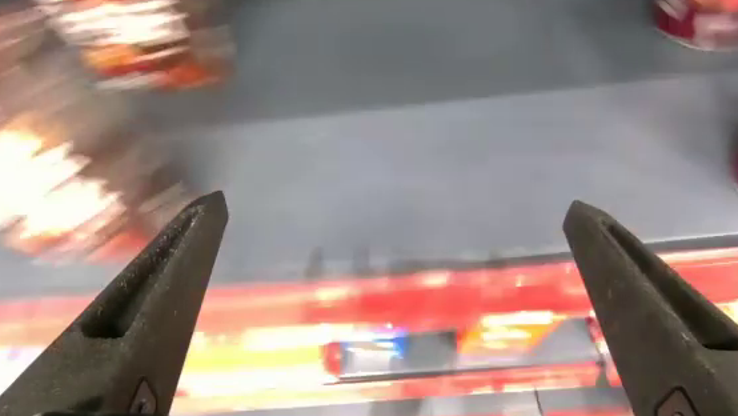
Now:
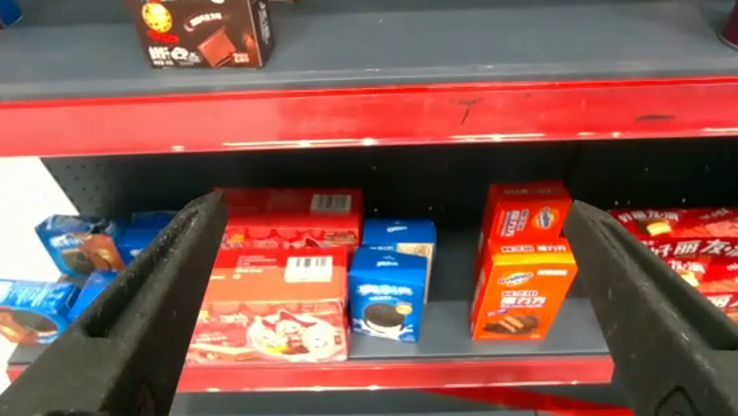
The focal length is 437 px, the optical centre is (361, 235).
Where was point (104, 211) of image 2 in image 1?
hidden
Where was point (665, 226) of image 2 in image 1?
hidden
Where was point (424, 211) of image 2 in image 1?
hidden
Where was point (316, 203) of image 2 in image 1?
hidden
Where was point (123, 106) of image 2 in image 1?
[35, 315]
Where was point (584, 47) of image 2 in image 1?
[562, 196]
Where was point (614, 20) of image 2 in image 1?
[609, 128]
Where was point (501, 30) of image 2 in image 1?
[465, 156]
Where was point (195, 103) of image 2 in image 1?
hidden
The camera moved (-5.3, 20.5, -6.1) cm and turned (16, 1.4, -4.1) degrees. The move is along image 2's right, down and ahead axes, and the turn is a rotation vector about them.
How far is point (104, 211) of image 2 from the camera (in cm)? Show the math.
Same point in image 1: hidden, so can't triangulate
Depth ≈ 78.1 cm
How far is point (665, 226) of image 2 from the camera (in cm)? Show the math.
Same point in image 1: hidden, so can't triangulate
Depth ≈ 60.2 cm
